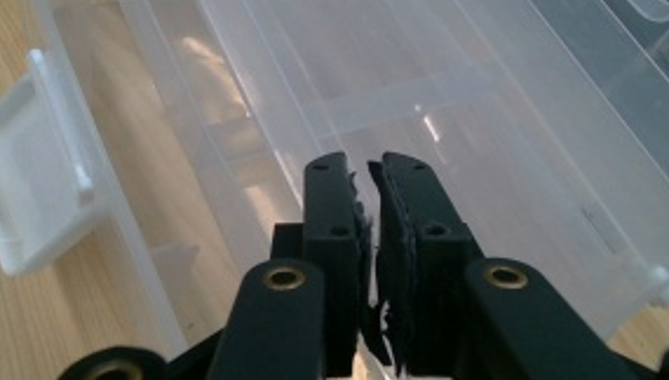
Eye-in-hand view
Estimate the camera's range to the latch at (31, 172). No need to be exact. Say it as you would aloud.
Nineteen centimetres

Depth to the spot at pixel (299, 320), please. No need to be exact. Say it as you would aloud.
Six centimetres

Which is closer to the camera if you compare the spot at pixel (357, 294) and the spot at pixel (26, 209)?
The spot at pixel (357, 294)

